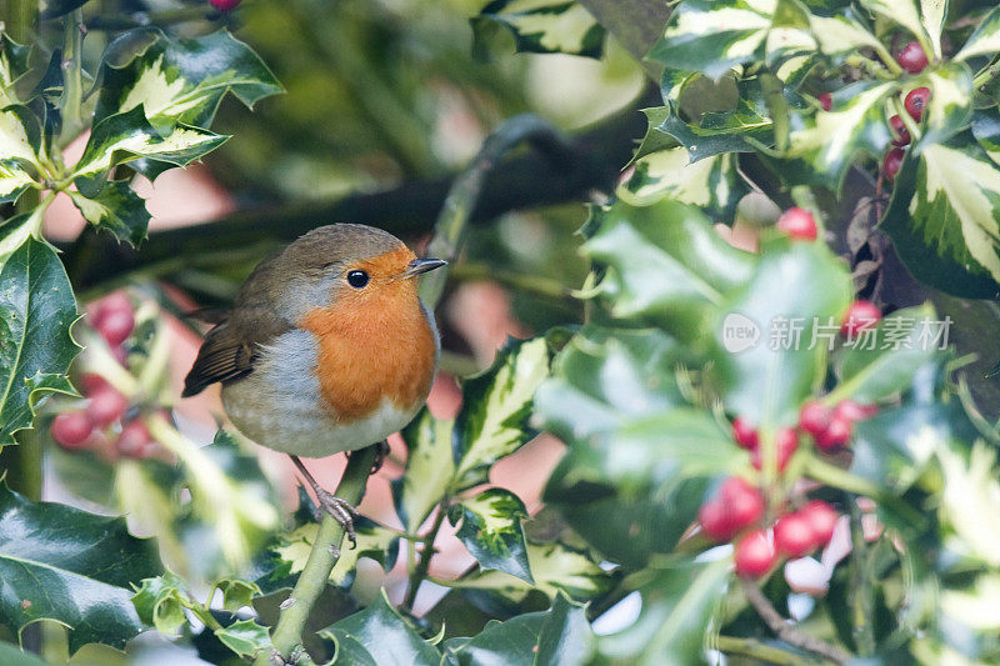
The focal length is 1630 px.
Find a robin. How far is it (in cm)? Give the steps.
Position in the image: (324, 349)
Opposite edges: (266, 446), (391, 236)
Size in pixels = √((391 - 266)² + (446 - 236)²) = 244 px
Real size ≈ 9.0 cm
Depth = focal length · real size / size in pixels = 1630 · 9.0 / 244 = 60.1 cm
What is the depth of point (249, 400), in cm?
59.6
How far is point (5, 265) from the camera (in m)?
0.457
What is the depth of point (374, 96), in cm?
70.2
